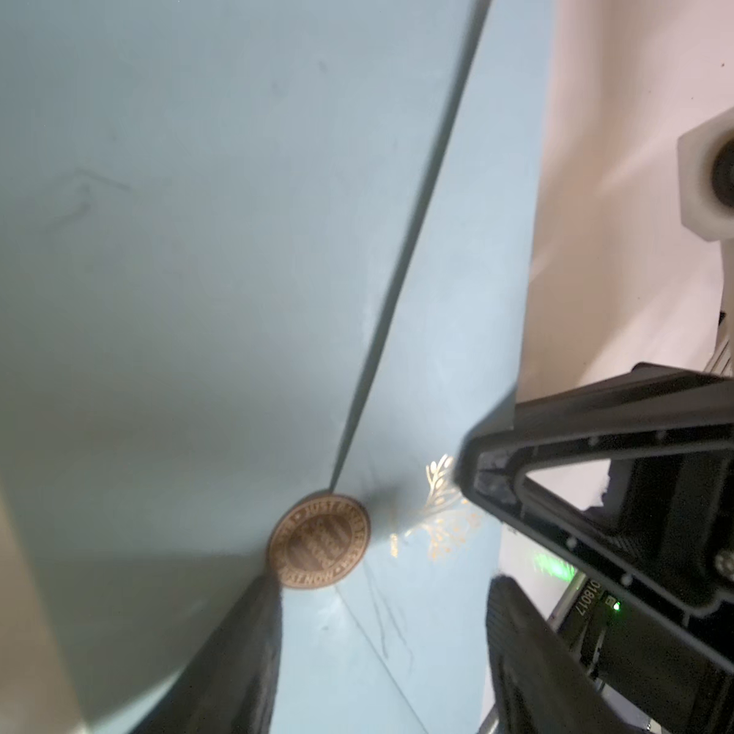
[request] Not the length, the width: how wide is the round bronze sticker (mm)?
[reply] Approximately 25 millimetres
